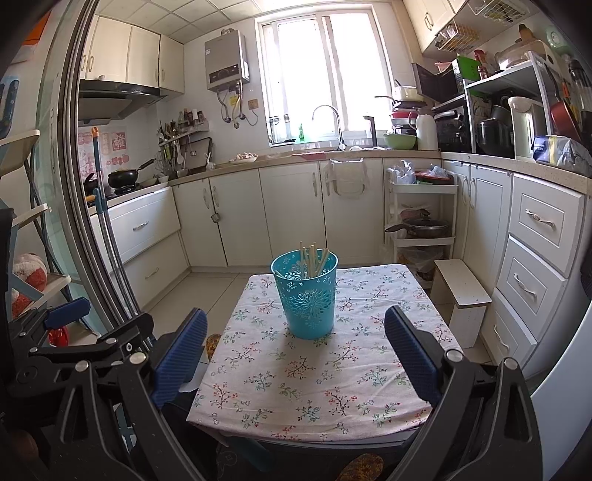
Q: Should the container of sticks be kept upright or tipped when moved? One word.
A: Upright
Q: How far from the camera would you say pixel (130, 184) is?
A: 128.3 centimeters
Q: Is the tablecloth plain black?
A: No, it's white with a floral pattern.
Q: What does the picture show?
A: A kitchen with pale cabinets and a bright window, seen past two gripper arms facing a cloth-covered table with a teal container of sticks on it.
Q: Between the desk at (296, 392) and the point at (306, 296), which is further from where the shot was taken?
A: the point at (306, 296)
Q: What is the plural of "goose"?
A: It's "geese".
